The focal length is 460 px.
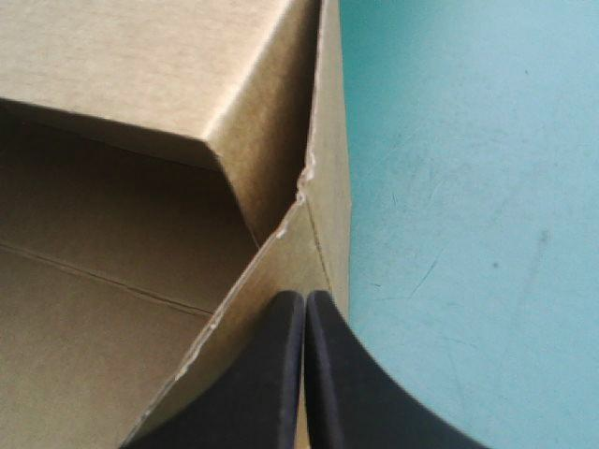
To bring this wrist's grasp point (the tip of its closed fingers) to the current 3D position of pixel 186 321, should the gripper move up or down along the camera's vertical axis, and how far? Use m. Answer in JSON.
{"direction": "down", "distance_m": 0.040}

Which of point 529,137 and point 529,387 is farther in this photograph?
point 529,137

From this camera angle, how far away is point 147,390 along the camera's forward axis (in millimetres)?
263

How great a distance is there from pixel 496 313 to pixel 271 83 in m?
0.212

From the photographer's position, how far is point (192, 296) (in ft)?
0.958

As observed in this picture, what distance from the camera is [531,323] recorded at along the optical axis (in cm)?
26.9

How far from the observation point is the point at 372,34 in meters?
0.404

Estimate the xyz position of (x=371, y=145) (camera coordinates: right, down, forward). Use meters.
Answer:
(0.054, -0.043, 0.343)

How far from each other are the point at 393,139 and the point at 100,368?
0.807 feet

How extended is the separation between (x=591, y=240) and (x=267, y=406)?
0.953 feet

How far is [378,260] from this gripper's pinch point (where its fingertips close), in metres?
0.181

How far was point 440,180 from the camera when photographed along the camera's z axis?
323 millimetres

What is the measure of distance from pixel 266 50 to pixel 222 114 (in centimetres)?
2.5

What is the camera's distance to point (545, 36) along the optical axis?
38.3 centimetres

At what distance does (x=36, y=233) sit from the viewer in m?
0.329

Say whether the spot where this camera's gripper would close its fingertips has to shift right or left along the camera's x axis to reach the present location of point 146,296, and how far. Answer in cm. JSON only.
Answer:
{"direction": "left", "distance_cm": 9.8}

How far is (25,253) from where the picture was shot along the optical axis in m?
0.321

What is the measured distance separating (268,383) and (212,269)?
0.750 ft

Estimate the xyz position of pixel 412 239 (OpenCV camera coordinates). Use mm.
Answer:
(74, 24, 301)

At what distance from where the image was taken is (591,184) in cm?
31.1

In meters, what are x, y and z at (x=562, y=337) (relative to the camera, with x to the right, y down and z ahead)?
(0.149, 0.076, 0.263)

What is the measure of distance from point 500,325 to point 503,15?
272 mm

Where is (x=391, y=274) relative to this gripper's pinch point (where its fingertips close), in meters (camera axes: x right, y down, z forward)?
(0.057, 0.013, 0.168)
